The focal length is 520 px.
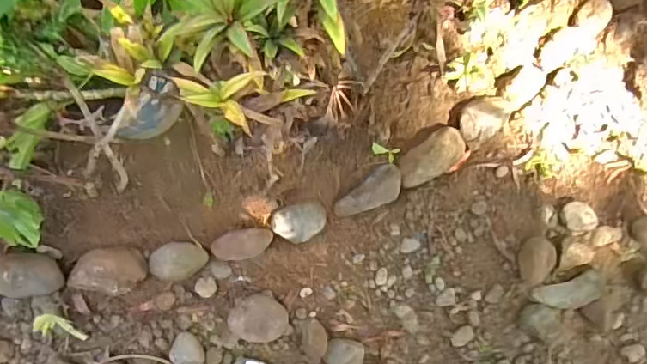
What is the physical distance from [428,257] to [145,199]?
586 millimetres

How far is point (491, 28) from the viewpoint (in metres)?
1.16

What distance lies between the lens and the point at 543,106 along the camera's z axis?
116.2 centimetres

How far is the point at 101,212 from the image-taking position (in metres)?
0.99

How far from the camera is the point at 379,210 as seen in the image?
3.640 ft

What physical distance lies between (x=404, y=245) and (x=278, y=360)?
0.35 meters

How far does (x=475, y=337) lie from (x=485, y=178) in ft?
1.10

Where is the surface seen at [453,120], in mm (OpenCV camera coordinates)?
(275, -128, 1146)

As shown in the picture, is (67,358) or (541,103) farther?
(541,103)

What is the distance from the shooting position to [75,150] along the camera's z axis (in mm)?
984

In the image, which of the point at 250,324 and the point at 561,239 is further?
the point at 561,239

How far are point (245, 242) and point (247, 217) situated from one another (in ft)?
0.26

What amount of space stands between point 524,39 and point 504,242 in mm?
441

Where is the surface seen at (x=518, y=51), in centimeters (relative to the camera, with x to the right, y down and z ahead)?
(41.5, -27.7, 116.8)

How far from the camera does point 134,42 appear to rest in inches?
19.02

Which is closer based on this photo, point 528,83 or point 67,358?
point 67,358

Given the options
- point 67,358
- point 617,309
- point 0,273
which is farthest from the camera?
point 617,309

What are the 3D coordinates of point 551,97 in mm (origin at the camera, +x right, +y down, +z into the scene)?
(485, -178, 1165)

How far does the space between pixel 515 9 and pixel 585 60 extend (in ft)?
0.62

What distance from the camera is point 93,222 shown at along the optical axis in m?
0.99

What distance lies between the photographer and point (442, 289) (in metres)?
1.08

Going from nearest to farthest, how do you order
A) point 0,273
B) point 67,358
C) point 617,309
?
point 0,273 < point 67,358 < point 617,309

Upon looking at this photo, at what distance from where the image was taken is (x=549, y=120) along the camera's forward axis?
3.809 feet
